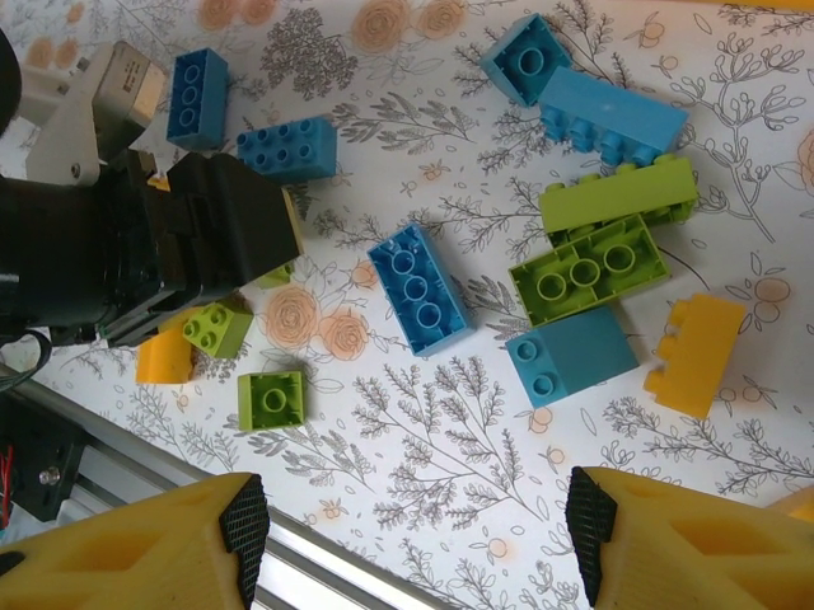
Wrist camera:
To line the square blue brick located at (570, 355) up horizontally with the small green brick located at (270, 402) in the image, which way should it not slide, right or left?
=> Right
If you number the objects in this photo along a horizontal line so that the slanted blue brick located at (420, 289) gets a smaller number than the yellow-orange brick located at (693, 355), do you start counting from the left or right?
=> Left
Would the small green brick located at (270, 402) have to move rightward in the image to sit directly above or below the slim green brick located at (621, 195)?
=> Yes
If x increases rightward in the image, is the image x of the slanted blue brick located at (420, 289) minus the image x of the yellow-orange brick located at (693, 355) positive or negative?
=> Negative
